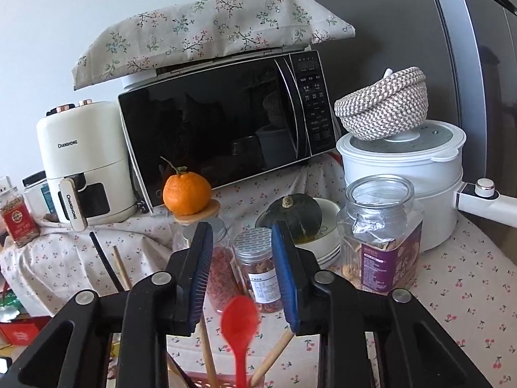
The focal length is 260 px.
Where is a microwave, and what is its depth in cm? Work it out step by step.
Position in the image: (242, 116)
Endpoints: (212, 62), (244, 178)
Size in pixels = √((244 - 212)² + (178 - 62)²) = 120 px
True size ≈ 25.4 cm
Distance = focal length · true size / size in pixels = 260 · 25.4 / 120 = 55.0 cm
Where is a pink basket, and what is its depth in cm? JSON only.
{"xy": [226, 383], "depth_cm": 15.6}
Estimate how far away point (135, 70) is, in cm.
41.4
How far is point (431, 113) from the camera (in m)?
0.468
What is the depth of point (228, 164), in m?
0.543
